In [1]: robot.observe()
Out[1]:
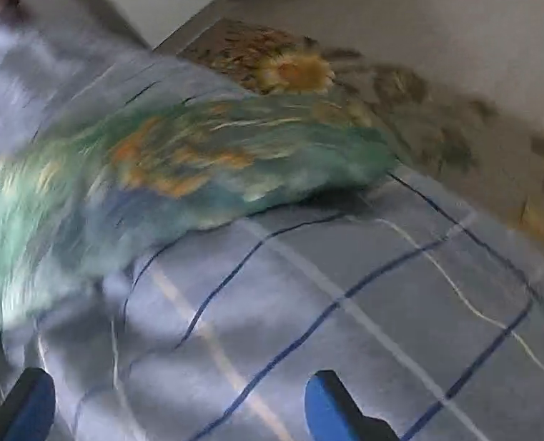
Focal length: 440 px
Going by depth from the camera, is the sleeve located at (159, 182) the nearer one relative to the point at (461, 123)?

Yes.

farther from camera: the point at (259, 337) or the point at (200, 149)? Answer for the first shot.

The point at (200, 149).

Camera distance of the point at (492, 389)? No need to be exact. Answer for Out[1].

12 cm.

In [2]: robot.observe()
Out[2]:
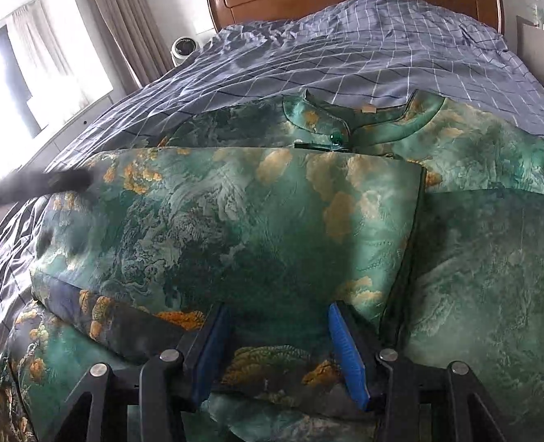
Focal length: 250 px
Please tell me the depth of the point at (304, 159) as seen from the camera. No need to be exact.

13 cm.

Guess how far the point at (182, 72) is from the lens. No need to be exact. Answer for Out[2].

90 cm.

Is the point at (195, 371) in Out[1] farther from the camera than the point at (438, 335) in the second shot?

Yes.

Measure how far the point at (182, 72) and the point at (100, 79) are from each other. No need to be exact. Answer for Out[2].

140 cm.

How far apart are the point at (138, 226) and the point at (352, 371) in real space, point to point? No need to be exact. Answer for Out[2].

14 cm.

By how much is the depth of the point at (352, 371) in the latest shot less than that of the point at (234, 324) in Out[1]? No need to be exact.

10 cm.

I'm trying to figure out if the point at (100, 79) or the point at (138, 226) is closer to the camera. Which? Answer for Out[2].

The point at (138, 226).

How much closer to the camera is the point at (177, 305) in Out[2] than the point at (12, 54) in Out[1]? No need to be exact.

68 cm.

